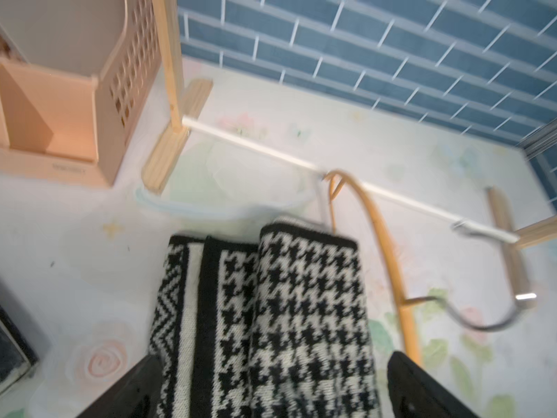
<question>Say which is more distant from the camera: the surface at x=269, y=155 or the folded black-and-white houndstooth scarf near x=305, y=289.</question>
<answer>The surface at x=269, y=155.</answer>
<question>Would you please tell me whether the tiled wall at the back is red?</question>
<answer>No, the tiled wall is blue.</answer>
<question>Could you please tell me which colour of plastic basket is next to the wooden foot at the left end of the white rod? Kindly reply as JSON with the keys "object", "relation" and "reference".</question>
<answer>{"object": "pink plastic basket", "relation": "next to", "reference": "left wooden foot of the rack"}</answer>
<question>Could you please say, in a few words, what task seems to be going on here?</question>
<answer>Hanging a patterned cloth on a rack</answer>
